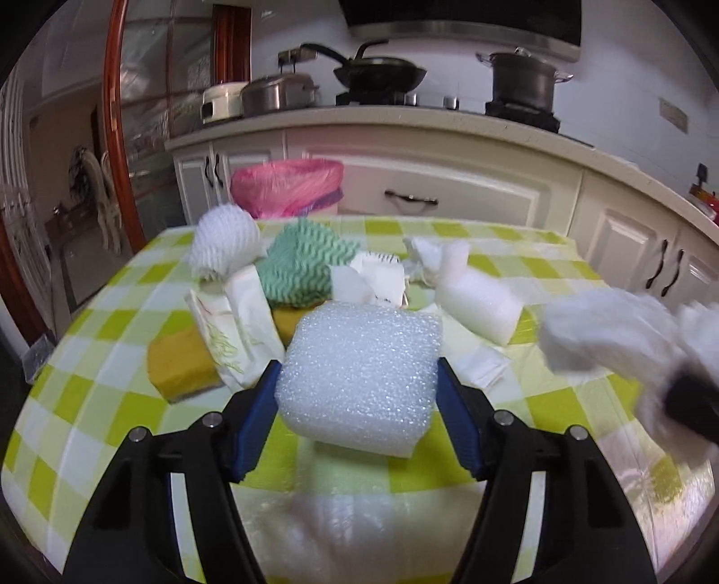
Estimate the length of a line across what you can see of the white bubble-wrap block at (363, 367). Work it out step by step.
Real size ~ 6.6 cm
Opposite edges: (288, 345), (436, 389)
Size in the image = sqrt((436 - 288)**2 + (389 - 345)**2) = 154 px
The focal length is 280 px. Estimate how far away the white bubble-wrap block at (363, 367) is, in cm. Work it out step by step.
Depth = focal length * real size / size in the image = 280 * 6.6 / 154 = 12.0 cm
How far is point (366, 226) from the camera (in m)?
0.433
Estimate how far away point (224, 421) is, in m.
0.071
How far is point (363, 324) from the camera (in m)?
0.127
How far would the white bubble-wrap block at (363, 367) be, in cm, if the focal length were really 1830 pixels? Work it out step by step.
Depth = focal length * real size / size in the image = 1830 * 6.6 / 154 = 78.4 cm
